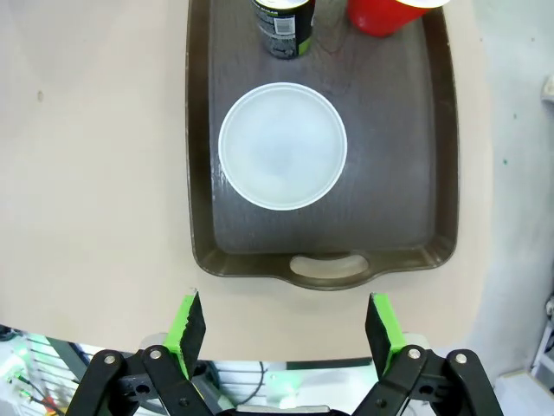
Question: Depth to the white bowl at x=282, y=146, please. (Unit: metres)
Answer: 0.322

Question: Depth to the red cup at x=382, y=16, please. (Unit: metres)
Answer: 0.242

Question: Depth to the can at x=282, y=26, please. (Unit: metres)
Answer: 0.223

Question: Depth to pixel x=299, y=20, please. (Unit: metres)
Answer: 0.217

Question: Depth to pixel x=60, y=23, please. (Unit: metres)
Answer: 0.303

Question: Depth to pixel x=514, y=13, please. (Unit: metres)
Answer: 1.039

